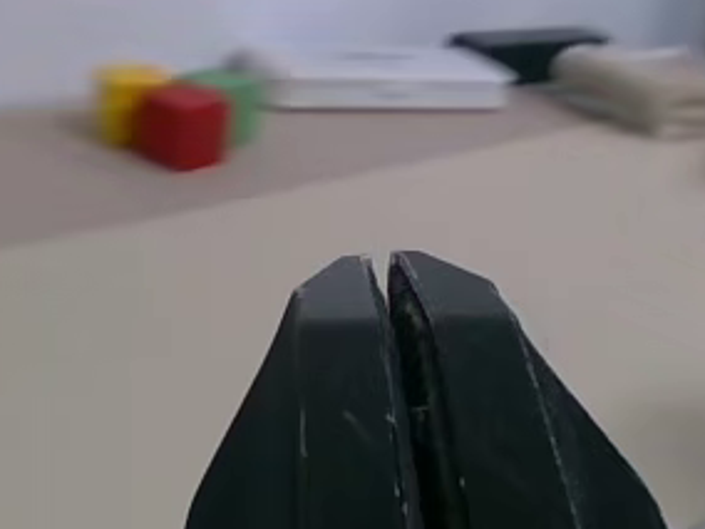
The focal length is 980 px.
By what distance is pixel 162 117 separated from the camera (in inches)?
21.35

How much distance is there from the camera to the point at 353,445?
0.067 m

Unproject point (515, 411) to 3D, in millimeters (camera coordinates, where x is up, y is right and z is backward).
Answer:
(-10, 11, -71)

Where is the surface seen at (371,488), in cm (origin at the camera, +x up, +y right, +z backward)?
(-1.5, 0.1, -6.5)

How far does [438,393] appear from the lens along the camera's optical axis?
0.237 feet

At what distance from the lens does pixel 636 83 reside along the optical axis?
75.9cm

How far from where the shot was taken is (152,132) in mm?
550

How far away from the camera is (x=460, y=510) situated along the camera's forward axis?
64mm

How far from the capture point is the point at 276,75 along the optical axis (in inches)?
27.11

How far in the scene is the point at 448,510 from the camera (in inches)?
2.57

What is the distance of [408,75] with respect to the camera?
2.401 feet
